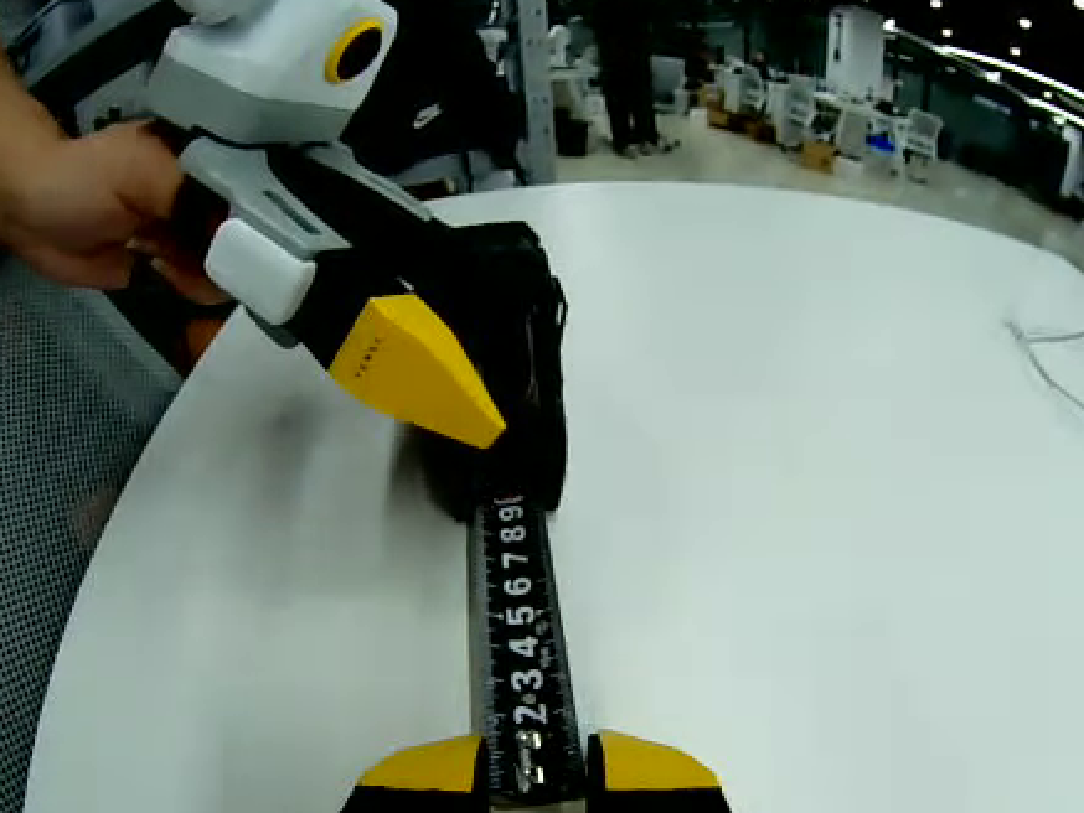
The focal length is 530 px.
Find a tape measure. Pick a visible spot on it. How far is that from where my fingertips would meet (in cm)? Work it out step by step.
Where the fingertips would meet: at (557, 713), depth ≈ 12.5 cm
Tape measure: at (519, 643), depth ≈ 13.1 cm
Forward = object depth - fingertip depth = 13.1 - 12.5 = 0.6 cm
Right of the fingertips ≈ -1.0 cm
Down from the fingertips ≈ -1.8 cm
Total distance = √(forward² + right² + down²) = √(0.6² + (-1.0)² + (-1.8)²) = 2.1 cm
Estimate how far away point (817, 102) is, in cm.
257.1
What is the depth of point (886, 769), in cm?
10.6
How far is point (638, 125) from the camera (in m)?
2.862
